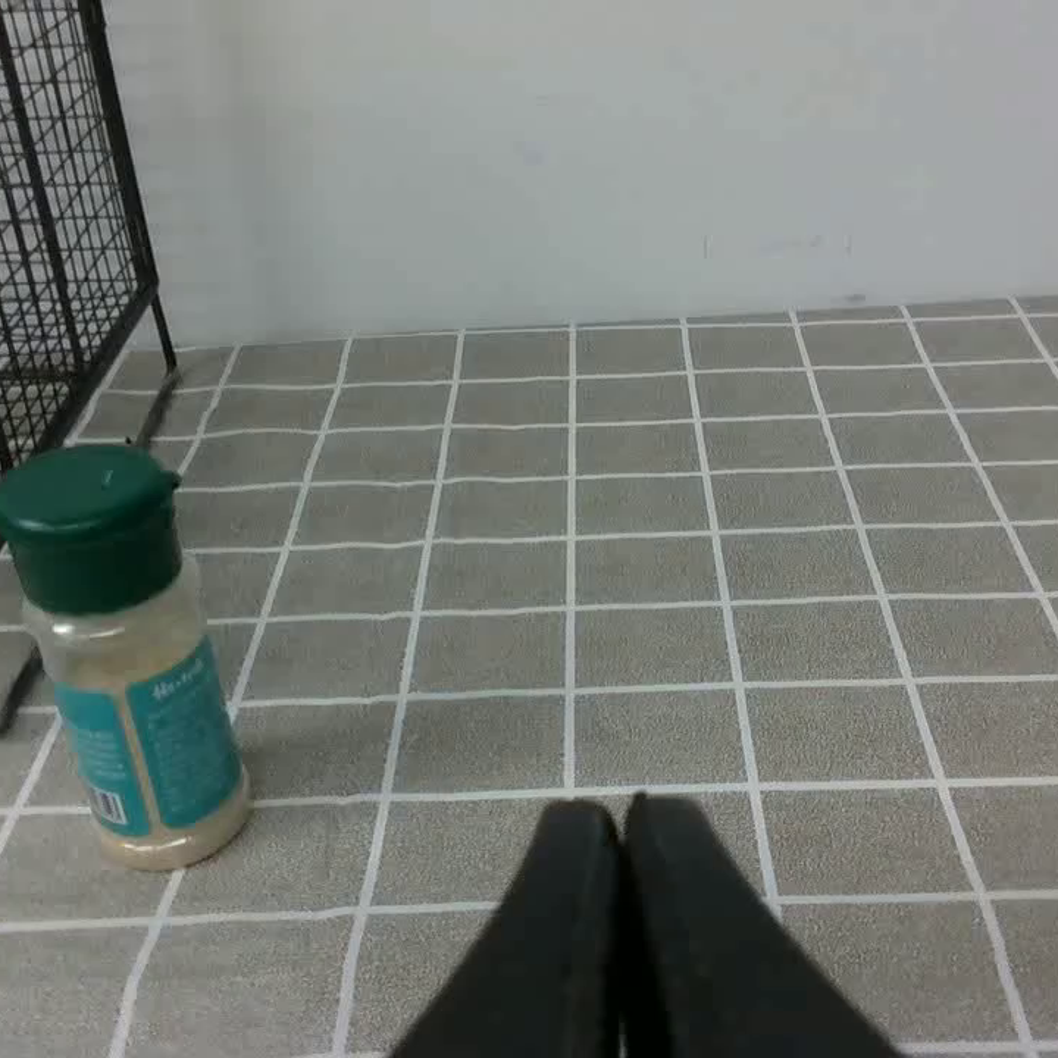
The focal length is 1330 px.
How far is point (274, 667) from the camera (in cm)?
40.1
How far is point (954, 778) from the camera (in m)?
0.350
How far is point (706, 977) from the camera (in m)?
0.084
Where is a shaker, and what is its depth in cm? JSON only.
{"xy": [128, 661], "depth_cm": 29.9}
